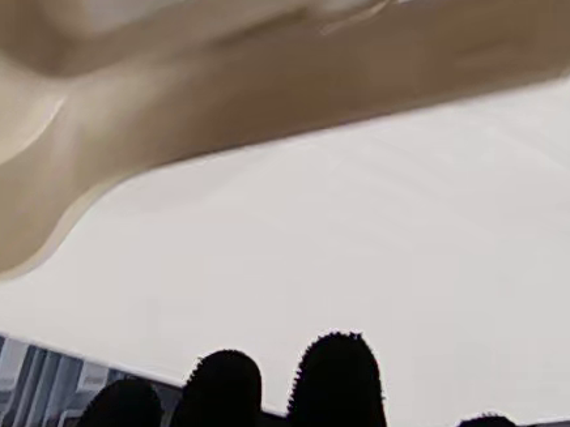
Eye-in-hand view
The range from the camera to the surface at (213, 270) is 14.0 inches.
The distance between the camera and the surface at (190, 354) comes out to 19.7 inches.
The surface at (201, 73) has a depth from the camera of 8.5 inches.
